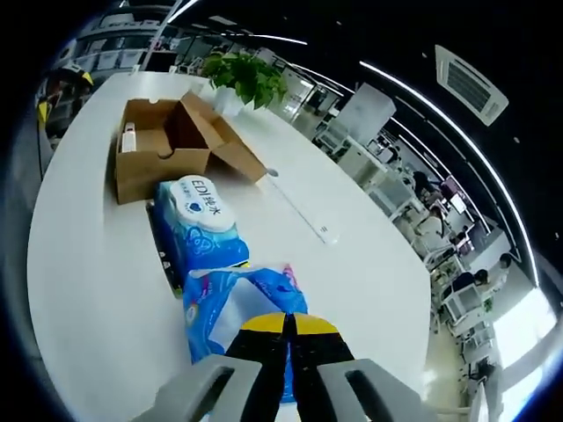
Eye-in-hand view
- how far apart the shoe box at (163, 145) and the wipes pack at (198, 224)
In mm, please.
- ~304 mm
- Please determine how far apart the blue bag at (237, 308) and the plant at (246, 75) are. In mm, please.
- ~755 mm
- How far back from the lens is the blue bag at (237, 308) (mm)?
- ~118 mm
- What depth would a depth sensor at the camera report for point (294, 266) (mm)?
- ~314 mm
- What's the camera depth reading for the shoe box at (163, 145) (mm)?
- ~328 mm
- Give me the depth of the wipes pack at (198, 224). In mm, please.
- ~186 mm
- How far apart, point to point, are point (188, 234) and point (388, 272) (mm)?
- ~523 mm
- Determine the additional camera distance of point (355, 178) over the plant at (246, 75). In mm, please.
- ~2560 mm
